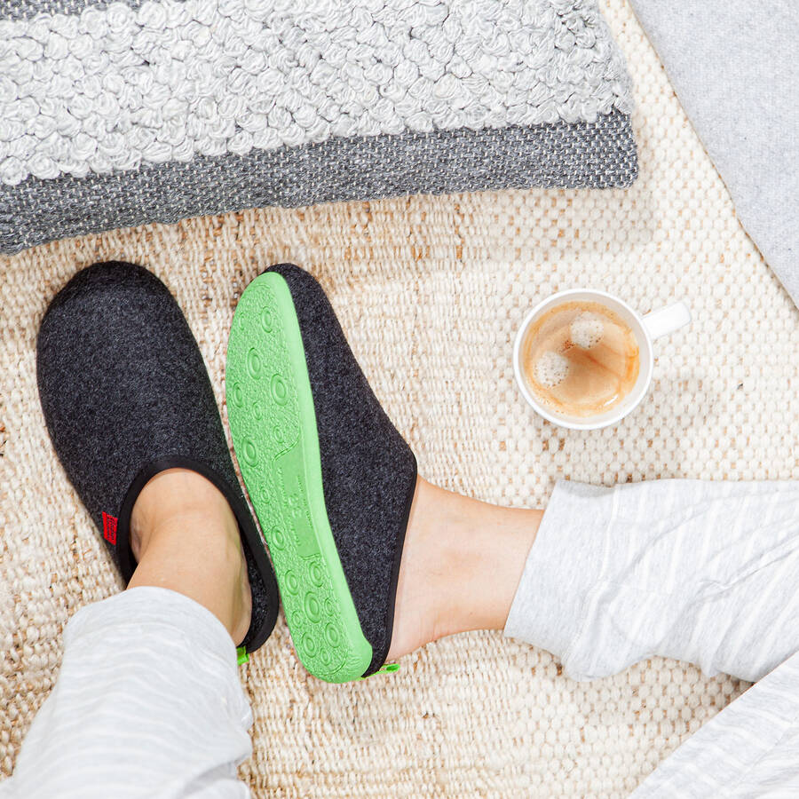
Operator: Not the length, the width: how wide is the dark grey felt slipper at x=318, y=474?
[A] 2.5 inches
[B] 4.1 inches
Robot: [B]
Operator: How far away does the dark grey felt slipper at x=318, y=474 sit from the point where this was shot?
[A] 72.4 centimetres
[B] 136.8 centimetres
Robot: [A]
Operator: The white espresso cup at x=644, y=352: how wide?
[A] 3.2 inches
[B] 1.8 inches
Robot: [A]
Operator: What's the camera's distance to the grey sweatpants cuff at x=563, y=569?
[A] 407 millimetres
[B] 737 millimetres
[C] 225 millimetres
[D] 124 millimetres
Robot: [B]
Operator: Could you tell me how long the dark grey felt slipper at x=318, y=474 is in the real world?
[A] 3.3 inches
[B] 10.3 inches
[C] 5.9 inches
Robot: [B]
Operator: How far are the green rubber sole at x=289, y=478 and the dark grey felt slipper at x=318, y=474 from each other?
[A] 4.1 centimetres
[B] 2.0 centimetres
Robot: [B]
